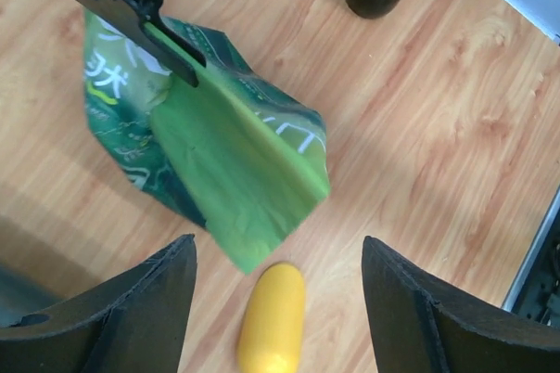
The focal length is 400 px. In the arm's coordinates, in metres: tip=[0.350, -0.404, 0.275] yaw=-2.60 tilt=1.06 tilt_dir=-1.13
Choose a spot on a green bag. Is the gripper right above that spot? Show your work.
Green bag: pixel (215, 144)
Going straight down, the gripper lands at: (244, 248)
Error right in the picture ≈ -0.022 m
Error up in the picture ≈ 0.065 m
Picture right, in the arm's axes = (cos(yaw), sin(yaw)) = (cos(-2.60), sin(-2.60)) = (-0.857, -0.516)
Picture up, in the arm's axes = (-sin(yaw), cos(yaw)) = (0.516, -0.857)
Move = error right × picture right + error up × picture up = -0.022 × (-0.857, -0.516) + 0.065 × (0.516, -0.857) = (0.052, -0.044) m
Goal = tip + move = (0.350, -0.404) + (0.052, -0.044) = (0.402, -0.448) m
Distance to move = √(0.052² + (-0.044)²) = 0.068 m
Lined up (within 0.02 m)? 0.068 ≥ 0.02, so no
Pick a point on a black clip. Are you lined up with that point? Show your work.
Black clip: pixel (125, 4)
Going straight down, the gripper lands at: (244, 248)
Error right in the picture ≈ -0.073 m
Error up in the picture ≈ 0.122 m
Picture right, in the arm's axes = (cos(yaw), sin(yaw)) = (cos(-2.60), sin(-2.60)) = (-0.857, -0.516)
Picture up, in the arm's axes = (-sin(yaw), cos(yaw)) = (0.516, -0.857)
Move = error right × picture right + error up × picture up = -0.073 × (-0.857, -0.516) + 0.122 × (0.516, -0.857) = (0.126, -0.067) m
Goal = tip + move = (0.350, -0.404) + (0.126, -0.067) = (0.476, -0.471) m
Distance to move = √(0.126² + (-0.067)²) = 0.143 m
Lined up (within 0.02 m)? 0.143 ≥ 0.02, so no
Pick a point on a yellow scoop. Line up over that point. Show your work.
Yellow scoop: pixel (270, 339)
Going straight down, the gripper lands at: (244, 248)
Error right in the picture ≈ 0.038 m
Error up in the picture ≈ -0.080 m
Picture right, in the arm's axes = (cos(yaw), sin(yaw)) = (cos(-2.60), sin(-2.60)) = (-0.857, -0.516)
Picture up, in the arm's axes = (-sin(yaw), cos(yaw)) = (0.516, -0.857)
Move = error right × picture right + error up × picture up = 0.038 × (-0.857, -0.516) + (-0.080) × (0.516, -0.857) = (-0.074, 0.049) m
Goal = tip + move = (0.350, -0.404) + (-0.074, 0.049) = (0.276, -0.355) m
Distance to move = √((-0.074)² + 0.049²) = 0.089 m
Lined up already (within 0.02 m)? 0.089 ≥ 0.02, so no
